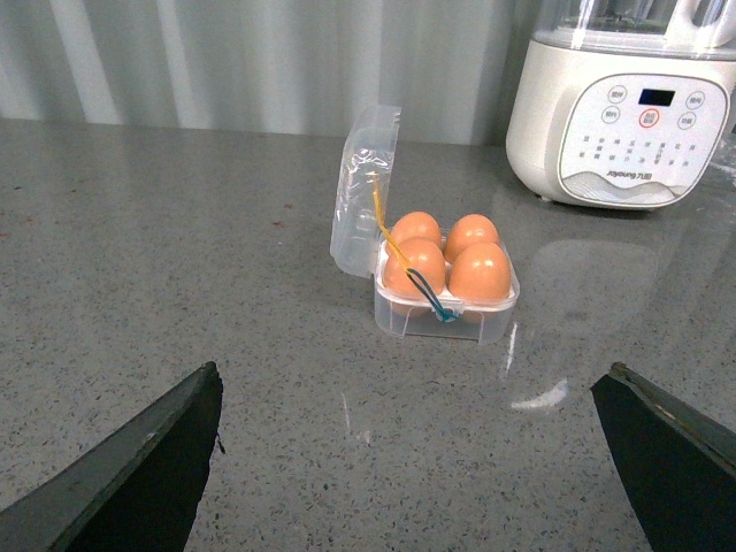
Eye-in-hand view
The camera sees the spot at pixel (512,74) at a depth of 0.693 m.
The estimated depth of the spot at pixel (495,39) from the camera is 0.671 m.
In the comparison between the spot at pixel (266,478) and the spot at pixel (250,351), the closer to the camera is the spot at pixel (266,478).
